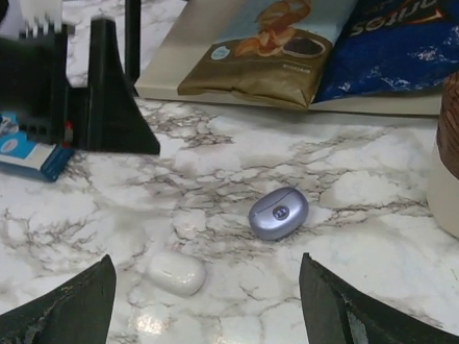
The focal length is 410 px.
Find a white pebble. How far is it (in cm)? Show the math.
Pixel: (176, 272)
Edge pixels: (169, 292), (182, 255)
Apparent size = sqrt((182 - 169)^2 + (292 - 255)^2) = 39 px
True size ≈ 4.2 cm
Distance = focal length * true size / apparent size = 410 * 4.2 / 39 = 44.2 cm
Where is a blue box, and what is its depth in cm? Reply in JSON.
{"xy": [3, 148], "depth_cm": 60.7}
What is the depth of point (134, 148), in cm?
34.9
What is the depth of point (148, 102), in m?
0.607
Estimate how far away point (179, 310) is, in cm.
42.4
